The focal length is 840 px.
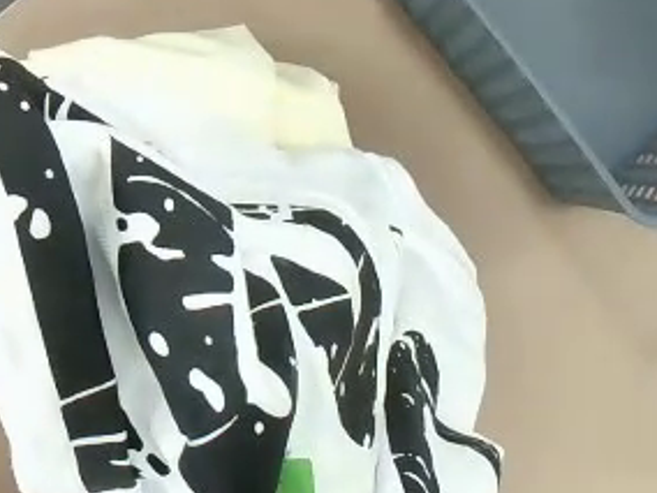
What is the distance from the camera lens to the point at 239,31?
18.58 inches

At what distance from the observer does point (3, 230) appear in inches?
4.79

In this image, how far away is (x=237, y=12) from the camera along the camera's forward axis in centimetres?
51.9

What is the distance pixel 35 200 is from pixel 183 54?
342 mm

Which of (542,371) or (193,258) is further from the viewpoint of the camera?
(542,371)

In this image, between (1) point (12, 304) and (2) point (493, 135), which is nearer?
(1) point (12, 304)

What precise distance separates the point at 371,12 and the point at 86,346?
43.7cm

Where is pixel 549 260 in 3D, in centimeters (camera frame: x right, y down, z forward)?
(14.7, 0.9, 54.5)

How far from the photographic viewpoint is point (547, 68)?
535 millimetres

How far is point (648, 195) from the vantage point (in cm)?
46.5

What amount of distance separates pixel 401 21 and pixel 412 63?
0.028m

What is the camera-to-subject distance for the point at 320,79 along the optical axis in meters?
0.474

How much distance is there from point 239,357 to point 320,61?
1.387ft

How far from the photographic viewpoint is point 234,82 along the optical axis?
449 millimetres

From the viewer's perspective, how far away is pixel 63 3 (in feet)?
1.666

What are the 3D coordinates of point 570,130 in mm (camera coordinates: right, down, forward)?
(124, -59, 415)

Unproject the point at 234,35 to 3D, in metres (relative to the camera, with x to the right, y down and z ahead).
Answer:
(-0.052, -0.121, 0.468)

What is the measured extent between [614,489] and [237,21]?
0.411m

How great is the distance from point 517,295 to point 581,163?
13.6 centimetres

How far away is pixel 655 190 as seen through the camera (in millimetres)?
459
